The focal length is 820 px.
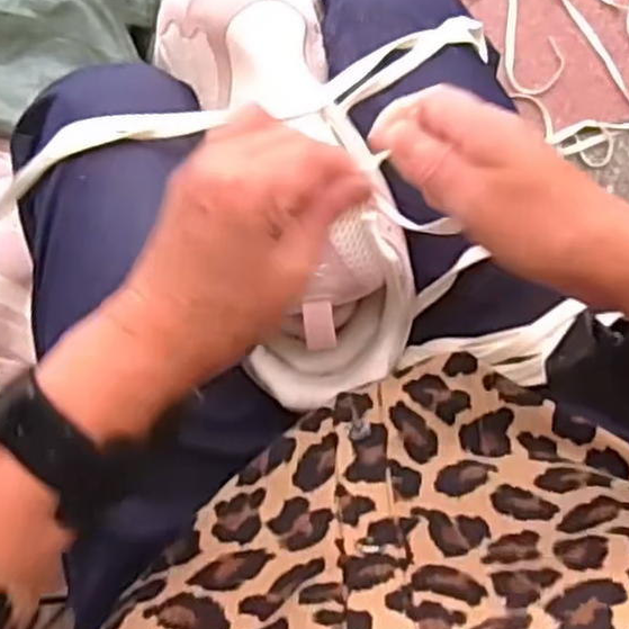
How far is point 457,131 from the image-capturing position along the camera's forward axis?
12.62 inches

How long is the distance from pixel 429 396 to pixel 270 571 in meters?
0.117

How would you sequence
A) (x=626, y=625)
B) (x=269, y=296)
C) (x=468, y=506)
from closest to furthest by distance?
(x=626, y=625) < (x=269, y=296) < (x=468, y=506)

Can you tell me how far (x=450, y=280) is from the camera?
440mm

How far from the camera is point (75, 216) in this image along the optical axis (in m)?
0.451

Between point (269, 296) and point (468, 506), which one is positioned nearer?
point (269, 296)

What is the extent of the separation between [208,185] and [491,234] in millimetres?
106

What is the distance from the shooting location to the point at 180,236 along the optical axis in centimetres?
30.6

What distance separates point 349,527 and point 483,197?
5.81 inches

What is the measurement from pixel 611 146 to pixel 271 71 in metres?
0.562

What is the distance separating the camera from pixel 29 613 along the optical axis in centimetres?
31.2

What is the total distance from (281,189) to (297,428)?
0.485ft

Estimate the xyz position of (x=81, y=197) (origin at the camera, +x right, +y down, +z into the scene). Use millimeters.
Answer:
(-124, -66, 449)

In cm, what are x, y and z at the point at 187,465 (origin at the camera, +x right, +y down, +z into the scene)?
(-6.4, 7.4, 44.7)

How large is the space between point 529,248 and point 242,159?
11.2 cm

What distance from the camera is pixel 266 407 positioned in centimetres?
45.9

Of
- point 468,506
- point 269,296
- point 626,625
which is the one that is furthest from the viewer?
point 468,506

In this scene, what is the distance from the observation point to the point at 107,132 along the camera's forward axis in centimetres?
43.6

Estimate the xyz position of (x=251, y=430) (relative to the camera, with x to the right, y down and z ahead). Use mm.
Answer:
(-31, 58, 450)

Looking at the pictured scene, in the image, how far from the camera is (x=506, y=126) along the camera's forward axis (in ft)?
1.018

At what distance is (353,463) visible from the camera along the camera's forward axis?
1.272 ft
